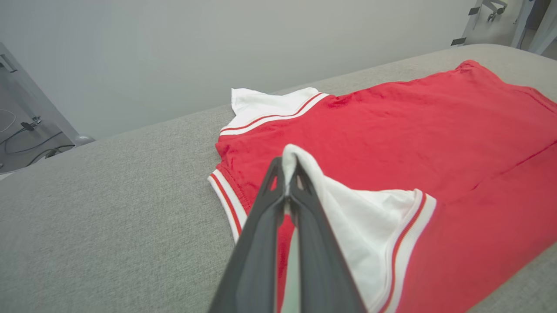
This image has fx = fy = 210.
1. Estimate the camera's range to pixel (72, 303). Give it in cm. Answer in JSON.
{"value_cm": 14.7}
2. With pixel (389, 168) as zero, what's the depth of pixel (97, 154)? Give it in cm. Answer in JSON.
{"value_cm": 6.8}
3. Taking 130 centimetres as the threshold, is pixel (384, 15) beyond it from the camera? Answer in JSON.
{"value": false}
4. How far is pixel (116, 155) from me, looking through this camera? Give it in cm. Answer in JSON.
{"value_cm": 26.8}
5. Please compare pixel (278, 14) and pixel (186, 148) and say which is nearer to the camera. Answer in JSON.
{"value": "pixel (186, 148)"}
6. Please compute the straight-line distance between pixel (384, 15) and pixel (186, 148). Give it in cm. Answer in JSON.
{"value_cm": 60.4}
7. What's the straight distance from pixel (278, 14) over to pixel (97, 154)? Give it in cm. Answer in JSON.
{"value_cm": 44.1}
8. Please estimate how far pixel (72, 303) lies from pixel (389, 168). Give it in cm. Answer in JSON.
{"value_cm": 28.9}
